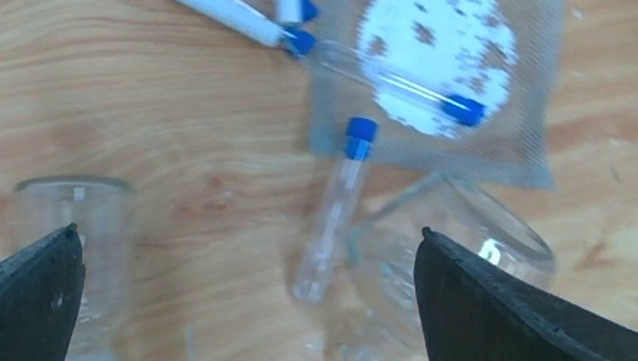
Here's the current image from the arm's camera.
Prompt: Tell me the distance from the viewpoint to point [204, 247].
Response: about 0.267m

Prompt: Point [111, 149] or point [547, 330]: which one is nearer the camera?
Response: point [547, 330]

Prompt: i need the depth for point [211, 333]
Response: about 0.262m

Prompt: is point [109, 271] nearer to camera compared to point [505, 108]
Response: yes

